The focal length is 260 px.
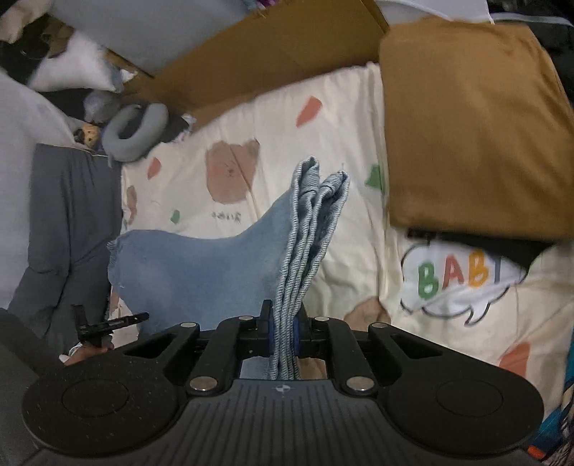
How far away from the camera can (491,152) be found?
0.691ft

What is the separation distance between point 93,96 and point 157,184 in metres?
0.491

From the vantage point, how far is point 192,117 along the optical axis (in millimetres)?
873

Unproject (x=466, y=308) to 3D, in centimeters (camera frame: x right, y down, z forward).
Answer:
(22.6, 8.2, 26.8)

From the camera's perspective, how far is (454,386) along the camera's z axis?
4.8 cm

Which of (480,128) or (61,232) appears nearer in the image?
(480,128)

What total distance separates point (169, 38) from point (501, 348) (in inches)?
39.65

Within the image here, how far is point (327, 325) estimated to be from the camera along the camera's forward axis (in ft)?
0.309

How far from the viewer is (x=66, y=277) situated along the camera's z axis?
76.9 centimetres

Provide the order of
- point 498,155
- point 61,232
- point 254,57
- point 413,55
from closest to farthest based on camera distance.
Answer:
point 498,155 → point 413,55 → point 254,57 → point 61,232

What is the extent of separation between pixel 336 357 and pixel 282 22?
570mm

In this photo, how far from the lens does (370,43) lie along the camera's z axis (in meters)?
0.387

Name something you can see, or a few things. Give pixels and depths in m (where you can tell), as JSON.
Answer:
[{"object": "grey neck pillow", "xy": [136, 132], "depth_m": 0.789}, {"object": "grey garment", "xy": [68, 222], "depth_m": 0.763}, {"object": "jeans", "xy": [308, 229]}, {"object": "leg", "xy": [187, 272], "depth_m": 0.587}, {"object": "mustard-brown folded cloth", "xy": [473, 129], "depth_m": 0.219}]

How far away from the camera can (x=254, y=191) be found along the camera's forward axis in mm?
538

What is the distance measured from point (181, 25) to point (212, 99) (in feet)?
0.983

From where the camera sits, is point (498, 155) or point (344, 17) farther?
point (344, 17)

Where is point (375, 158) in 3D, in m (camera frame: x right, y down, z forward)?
(0.140, -0.131, 0.385)

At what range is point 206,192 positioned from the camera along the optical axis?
643mm
